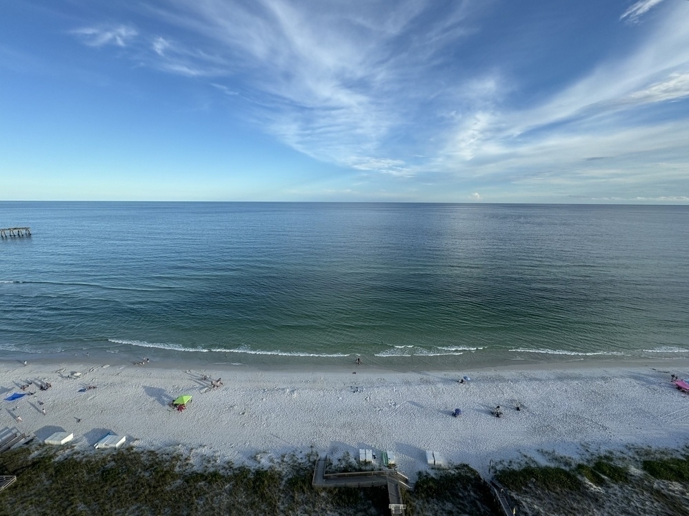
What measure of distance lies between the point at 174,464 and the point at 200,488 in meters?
3.07

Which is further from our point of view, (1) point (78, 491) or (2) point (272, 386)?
(2) point (272, 386)

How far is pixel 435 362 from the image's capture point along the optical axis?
35844mm

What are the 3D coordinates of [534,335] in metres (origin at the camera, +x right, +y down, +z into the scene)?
(25.04, 10.20, 41.50)

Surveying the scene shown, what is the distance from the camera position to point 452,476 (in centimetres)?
2042

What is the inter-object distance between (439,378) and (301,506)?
61.5 feet

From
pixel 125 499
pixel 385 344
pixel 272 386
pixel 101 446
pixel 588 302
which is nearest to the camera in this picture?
pixel 125 499

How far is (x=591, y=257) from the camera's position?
79.1 m

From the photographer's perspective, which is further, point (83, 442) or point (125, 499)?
point (83, 442)

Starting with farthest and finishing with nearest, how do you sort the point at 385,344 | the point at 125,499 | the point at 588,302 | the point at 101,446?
the point at 588,302
the point at 385,344
the point at 101,446
the point at 125,499

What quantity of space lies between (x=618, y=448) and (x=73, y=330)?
59.4 metres

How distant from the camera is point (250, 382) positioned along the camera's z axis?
104 feet

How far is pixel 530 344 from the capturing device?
3966 centimetres

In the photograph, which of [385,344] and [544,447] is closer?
[544,447]

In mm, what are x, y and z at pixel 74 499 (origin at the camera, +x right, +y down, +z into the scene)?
(-16033, 14352, 18688)

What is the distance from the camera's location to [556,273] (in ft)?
216

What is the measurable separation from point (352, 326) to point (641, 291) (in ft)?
170

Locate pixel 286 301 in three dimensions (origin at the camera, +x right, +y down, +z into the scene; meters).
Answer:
(-9.34, 7.01, 50.69)

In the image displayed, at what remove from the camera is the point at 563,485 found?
1989cm

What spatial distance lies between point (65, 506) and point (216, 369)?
16342 millimetres

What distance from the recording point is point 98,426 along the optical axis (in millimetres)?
25016

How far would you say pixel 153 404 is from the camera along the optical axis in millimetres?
27906

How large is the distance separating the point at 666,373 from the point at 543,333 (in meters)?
11.7
